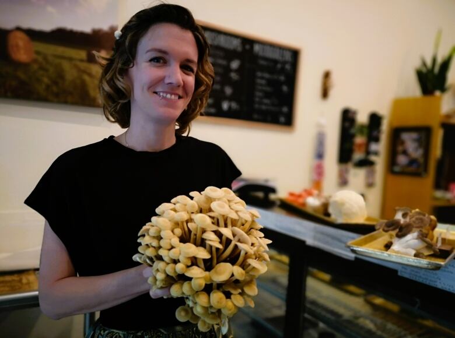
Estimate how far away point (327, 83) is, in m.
2.889
